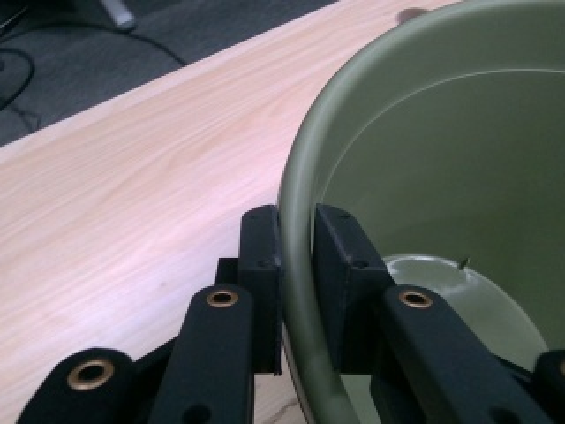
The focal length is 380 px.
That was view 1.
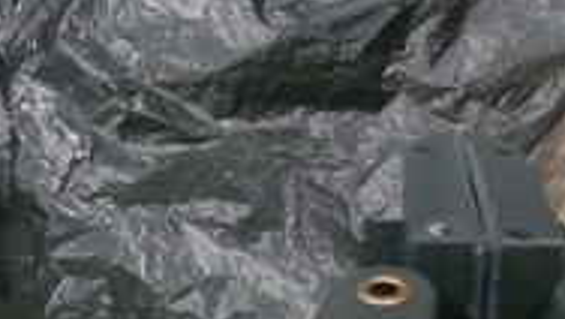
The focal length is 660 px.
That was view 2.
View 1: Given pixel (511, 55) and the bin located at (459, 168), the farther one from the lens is the bin located at (459, 168).
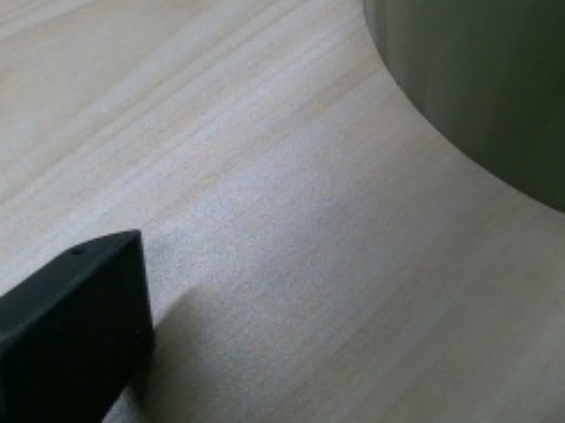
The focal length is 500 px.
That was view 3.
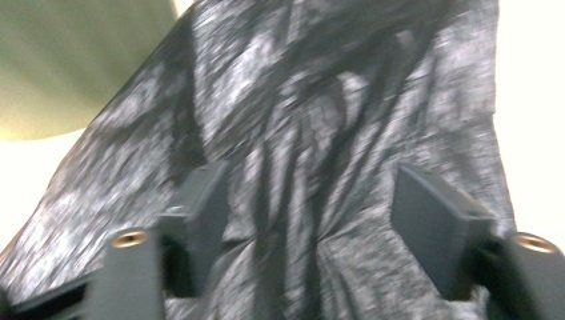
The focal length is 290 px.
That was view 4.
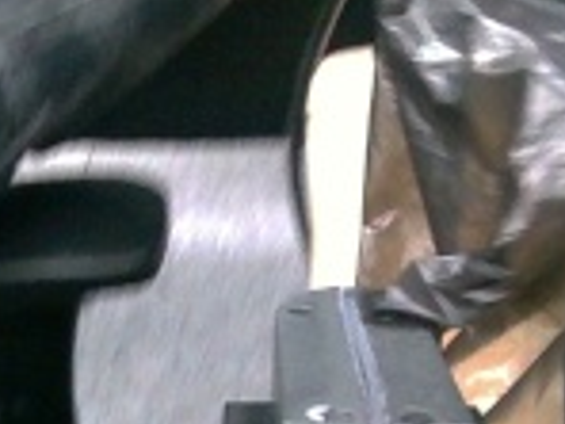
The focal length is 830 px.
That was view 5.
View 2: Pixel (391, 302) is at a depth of 3 inches.
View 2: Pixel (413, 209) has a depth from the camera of 3 inches.
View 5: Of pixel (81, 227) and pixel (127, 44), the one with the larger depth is pixel (81, 227).
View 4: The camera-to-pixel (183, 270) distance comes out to 3 inches.
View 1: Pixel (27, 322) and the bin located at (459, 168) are 12 inches apart.
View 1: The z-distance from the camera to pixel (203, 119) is 15 inches.
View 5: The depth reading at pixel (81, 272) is 16 inches.
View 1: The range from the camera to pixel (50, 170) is 14 inches.
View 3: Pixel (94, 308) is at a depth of 3 inches.
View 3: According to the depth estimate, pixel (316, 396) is 4 inches from the camera.
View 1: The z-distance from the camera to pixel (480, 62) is 7 inches.
